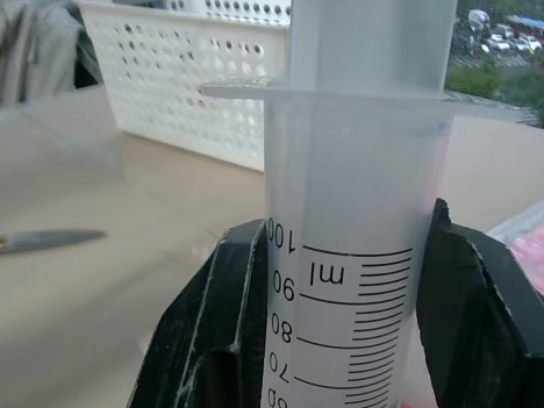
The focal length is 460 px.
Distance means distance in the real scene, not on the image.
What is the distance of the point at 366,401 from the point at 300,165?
5.1cm

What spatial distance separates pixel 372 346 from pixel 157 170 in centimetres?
35.6

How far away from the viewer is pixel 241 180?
0.390 meters

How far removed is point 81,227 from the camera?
344 millimetres

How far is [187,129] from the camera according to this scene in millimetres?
430

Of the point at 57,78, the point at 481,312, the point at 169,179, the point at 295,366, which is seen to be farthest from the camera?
the point at 57,78

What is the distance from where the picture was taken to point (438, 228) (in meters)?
0.083

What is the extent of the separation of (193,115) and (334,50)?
0.355 meters

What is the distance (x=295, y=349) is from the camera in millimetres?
89

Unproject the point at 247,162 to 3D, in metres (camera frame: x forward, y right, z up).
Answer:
(0.406, -0.022, 0.037)

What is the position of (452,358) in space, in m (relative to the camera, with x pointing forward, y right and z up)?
(0.070, 0.028, -0.024)

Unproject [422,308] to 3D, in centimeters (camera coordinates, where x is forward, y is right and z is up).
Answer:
(8.8, 3.0, -2.1)

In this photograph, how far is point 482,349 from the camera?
0.212 ft

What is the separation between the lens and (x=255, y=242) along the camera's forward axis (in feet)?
0.265

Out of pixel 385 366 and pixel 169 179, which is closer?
pixel 385 366

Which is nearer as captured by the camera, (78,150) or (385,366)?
(385,366)

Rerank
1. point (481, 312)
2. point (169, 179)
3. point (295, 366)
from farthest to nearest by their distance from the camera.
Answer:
point (169, 179), point (295, 366), point (481, 312)

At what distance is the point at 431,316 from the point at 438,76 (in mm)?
43

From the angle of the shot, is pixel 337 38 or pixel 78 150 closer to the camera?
pixel 337 38

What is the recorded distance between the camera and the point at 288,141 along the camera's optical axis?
80 mm

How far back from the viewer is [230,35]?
0.353m

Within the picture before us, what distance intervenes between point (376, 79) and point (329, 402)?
63 mm

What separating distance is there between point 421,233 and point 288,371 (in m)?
0.038
